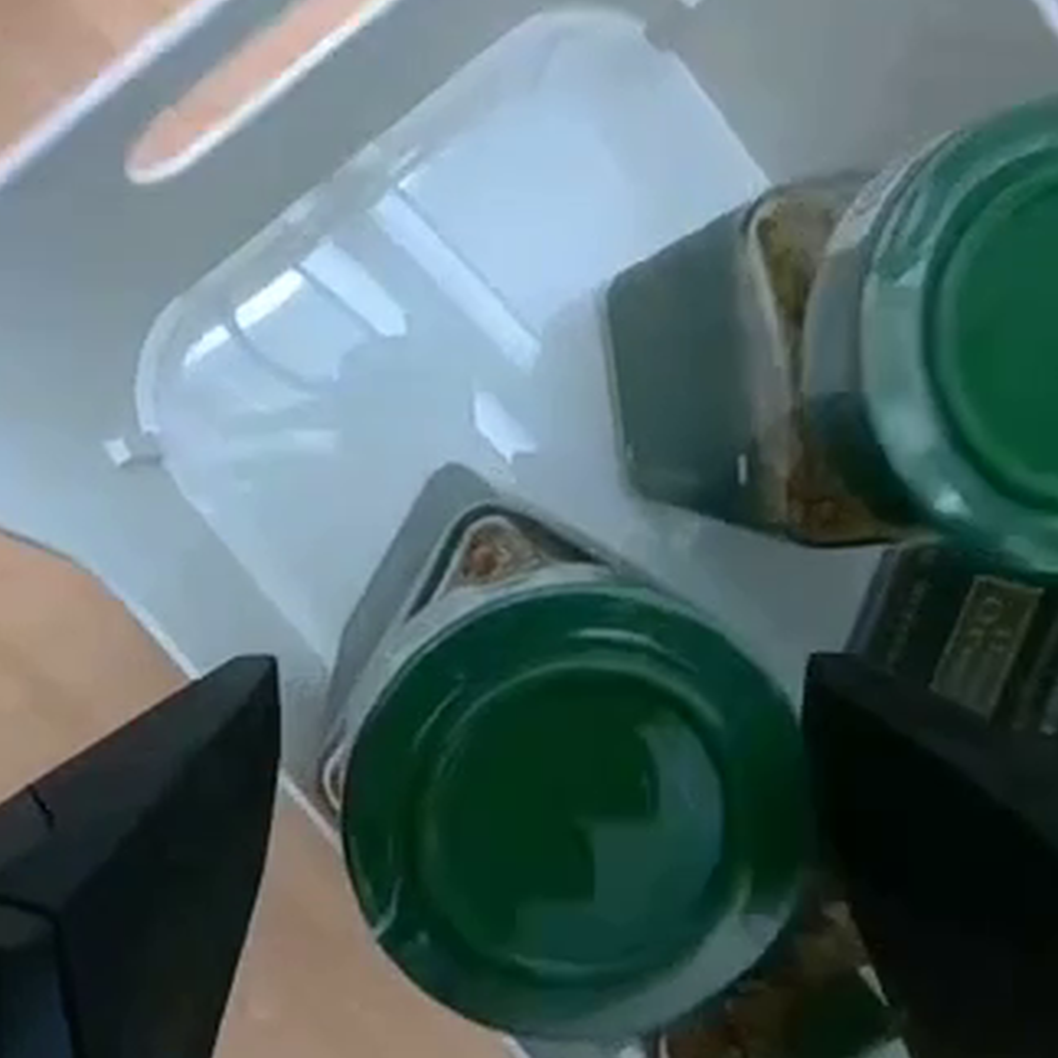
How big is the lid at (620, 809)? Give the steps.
True span ≈ 4.2 cm
Opposite edges: (347, 809), (804, 809)
Span in pixels = 804 - 347 = 457 px
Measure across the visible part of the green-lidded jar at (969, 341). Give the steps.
True span ≈ 3.8 cm
Opposite edges: (930, 146), (1013, 562)
Span in pixels = sqrt((1013 - 930)^2 + (562 - 146)^2) = 424 px
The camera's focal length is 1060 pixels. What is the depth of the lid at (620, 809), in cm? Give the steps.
Depth = focal length * true span / span in pixels = 1060 * 4.2 / 457 = 9.7 cm
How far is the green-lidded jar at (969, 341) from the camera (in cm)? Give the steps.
Depth = focal length * true span / span in pixels = 1060 * 3.8 / 424 = 9.5 cm
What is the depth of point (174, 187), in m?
0.149
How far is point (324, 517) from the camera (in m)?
0.200
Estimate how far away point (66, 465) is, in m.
0.158
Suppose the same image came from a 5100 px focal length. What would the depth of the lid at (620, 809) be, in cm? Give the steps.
Depth = focal length * true span / span in pixels = 5100 * 4.2 / 457 = 46.9 cm
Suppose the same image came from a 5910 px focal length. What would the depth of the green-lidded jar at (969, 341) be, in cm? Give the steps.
Depth = focal length * true span / span in pixels = 5910 * 3.8 / 424 = 53.0 cm
